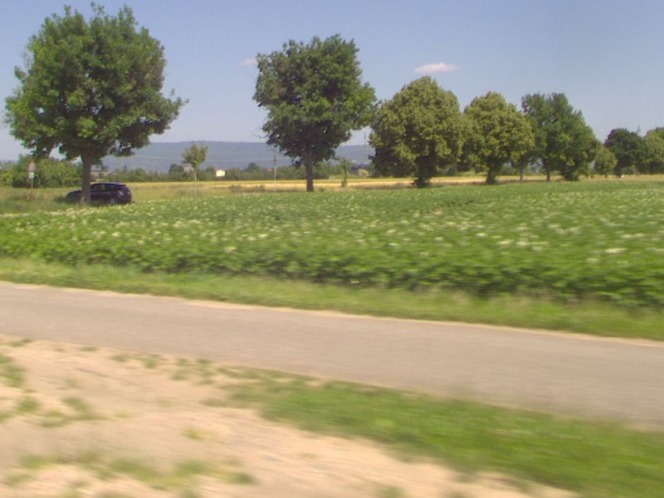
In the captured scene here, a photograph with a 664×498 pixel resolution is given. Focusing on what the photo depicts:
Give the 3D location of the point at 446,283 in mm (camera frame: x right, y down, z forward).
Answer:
(1530, 435, 10471)

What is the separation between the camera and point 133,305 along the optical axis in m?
9.79

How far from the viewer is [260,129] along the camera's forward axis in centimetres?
5886

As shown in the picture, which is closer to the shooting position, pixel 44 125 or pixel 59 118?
pixel 44 125

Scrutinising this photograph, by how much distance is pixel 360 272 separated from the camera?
11313 mm

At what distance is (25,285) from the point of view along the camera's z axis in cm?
1188

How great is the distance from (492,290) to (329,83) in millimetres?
48364

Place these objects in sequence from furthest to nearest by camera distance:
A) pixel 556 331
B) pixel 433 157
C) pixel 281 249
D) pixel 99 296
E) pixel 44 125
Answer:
pixel 433 157
pixel 44 125
pixel 281 249
pixel 99 296
pixel 556 331

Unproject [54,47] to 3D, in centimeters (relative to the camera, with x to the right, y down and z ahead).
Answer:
(-1511, -1052, 3855)

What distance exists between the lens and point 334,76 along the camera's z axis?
56.2m

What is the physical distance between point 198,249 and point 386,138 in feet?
214

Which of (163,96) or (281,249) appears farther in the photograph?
(163,96)

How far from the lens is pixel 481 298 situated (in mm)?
10712

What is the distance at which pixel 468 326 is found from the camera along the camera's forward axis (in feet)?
28.7

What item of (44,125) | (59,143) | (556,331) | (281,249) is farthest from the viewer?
(59,143)

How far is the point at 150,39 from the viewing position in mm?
42899

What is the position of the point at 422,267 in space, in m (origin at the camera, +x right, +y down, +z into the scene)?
(1.32, 0.24, 11.43)

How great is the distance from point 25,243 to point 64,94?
26915mm

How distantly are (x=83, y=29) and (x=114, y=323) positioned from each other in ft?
117

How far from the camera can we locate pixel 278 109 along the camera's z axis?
57.5 m

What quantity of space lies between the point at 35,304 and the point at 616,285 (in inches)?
293

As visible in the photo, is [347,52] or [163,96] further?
[347,52]

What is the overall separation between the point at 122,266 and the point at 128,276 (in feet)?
7.93
